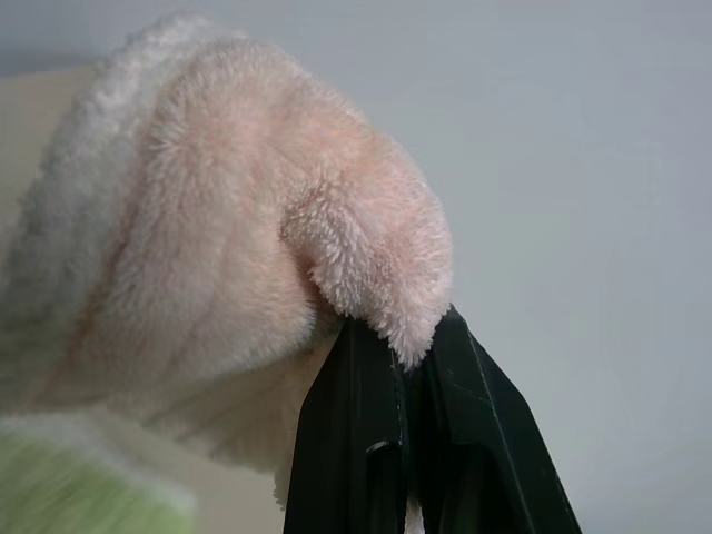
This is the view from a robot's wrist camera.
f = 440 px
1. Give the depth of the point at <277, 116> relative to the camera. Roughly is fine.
The camera is 7 cm from the point at <277, 116>.
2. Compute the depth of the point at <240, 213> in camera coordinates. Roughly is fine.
The depth is 7 cm.
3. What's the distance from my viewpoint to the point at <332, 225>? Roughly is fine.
Close to 7 cm.
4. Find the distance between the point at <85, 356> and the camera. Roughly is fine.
That's 7 cm.
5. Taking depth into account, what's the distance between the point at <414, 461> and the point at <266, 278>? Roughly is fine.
Around 4 cm.
